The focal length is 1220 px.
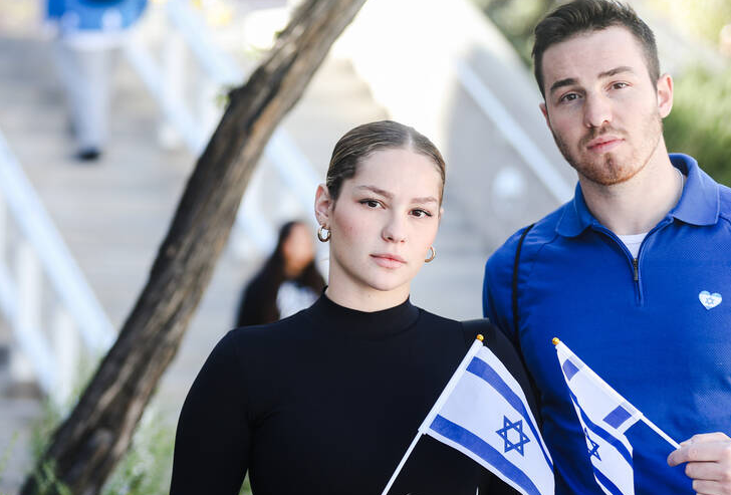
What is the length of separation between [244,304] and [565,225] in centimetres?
424

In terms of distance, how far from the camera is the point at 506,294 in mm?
2917

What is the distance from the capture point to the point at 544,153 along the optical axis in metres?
9.90

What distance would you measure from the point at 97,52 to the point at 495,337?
26.2 ft

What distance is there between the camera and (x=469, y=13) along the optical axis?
11.2 meters

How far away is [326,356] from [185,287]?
208 cm

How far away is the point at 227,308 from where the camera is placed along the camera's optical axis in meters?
8.85

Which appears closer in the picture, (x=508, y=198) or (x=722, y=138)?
(x=508, y=198)

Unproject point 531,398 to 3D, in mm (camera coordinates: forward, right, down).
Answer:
(2669, 364, 330)

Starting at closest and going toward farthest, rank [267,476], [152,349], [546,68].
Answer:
[267,476]
[546,68]
[152,349]

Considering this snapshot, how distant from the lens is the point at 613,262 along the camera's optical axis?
108 inches

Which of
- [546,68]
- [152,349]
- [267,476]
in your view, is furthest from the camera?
[152,349]

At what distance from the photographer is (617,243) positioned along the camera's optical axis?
9.04 ft

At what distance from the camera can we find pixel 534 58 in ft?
9.67

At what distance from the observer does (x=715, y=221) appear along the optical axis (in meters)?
2.73

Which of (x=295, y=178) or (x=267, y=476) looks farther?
(x=295, y=178)

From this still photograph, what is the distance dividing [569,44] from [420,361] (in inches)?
33.3

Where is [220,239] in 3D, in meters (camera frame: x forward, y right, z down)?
(4.49, -0.54, -0.03)

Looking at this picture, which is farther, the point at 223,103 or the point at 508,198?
the point at 508,198

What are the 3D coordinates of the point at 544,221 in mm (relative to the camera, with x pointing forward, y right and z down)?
(3006, 441, -64)

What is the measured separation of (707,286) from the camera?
2.66 m

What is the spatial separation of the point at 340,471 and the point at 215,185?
2248mm

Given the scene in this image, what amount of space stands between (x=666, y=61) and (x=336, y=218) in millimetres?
12931
